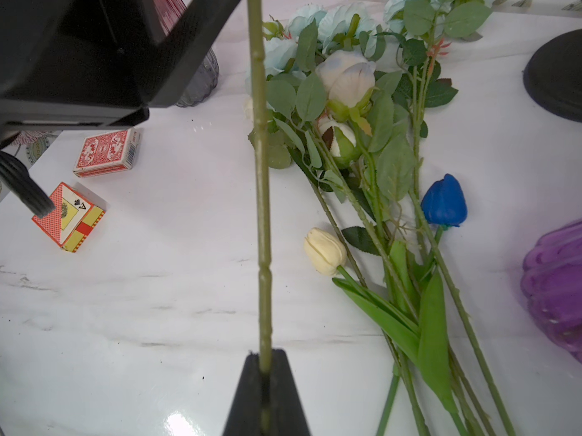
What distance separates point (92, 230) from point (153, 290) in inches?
5.62

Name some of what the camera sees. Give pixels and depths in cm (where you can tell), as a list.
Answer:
- long green stem [262, 192]
- cream tulip [323, 252]: 26.3 cm
- blue tulip [444, 200]: 26.2 cm

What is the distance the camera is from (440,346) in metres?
0.22

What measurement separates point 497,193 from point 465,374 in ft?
0.52

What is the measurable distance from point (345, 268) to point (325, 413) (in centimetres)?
11.9

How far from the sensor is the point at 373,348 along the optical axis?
25.4cm

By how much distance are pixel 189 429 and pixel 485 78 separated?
469 millimetres

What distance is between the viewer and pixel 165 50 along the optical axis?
90mm

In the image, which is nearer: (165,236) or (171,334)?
(171,334)

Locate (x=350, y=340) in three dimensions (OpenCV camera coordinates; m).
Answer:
(0.052, 0.103, 0.260)

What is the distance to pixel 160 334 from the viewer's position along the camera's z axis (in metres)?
0.29

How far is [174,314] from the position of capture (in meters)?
0.30

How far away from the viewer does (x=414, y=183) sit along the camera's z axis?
11.83 inches

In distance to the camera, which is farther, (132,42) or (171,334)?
(171,334)

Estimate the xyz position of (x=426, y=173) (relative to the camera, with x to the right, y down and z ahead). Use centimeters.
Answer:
(14.0, -4.5, 31.2)

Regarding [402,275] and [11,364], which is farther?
[11,364]

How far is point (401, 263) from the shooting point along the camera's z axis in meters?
0.25

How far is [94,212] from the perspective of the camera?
36.2 cm
